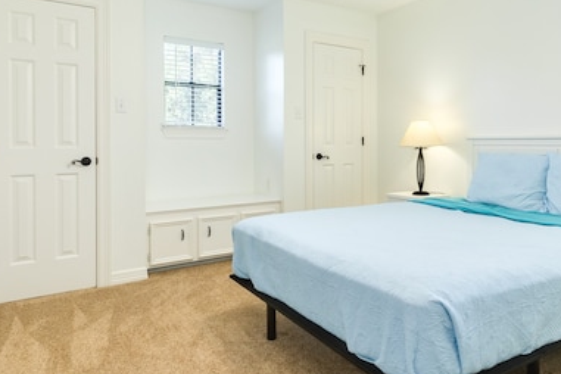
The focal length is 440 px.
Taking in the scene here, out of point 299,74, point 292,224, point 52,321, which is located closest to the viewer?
point 292,224

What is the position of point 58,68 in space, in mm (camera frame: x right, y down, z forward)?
(-1571, -865, 3322)

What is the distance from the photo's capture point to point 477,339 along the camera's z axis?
1.42 metres

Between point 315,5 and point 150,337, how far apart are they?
3.29m

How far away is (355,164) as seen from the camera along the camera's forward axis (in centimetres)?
468

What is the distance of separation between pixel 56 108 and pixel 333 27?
2611 mm

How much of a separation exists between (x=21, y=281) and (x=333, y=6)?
11.6 feet

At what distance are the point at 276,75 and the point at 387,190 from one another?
1.70 meters

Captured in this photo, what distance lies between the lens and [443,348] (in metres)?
1.36

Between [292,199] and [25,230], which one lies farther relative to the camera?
[292,199]

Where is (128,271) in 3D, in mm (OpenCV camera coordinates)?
(-1147, 636, 3681)

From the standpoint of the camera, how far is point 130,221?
3.66 m

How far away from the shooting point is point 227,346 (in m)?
2.49

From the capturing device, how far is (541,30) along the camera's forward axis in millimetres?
2996

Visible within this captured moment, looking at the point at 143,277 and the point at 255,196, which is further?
the point at 255,196

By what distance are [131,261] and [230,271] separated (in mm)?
773

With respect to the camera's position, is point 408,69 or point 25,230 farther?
point 408,69

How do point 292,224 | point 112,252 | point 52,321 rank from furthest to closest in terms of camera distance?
point 112,252 > point 52,321 > point 292,224

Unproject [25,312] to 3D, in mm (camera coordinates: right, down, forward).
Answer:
(-1582, 775, 3110)

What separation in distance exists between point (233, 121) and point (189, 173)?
71 cm

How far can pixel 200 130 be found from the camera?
4.60m

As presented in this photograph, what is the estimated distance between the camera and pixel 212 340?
8.44ft

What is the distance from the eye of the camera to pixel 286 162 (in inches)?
168
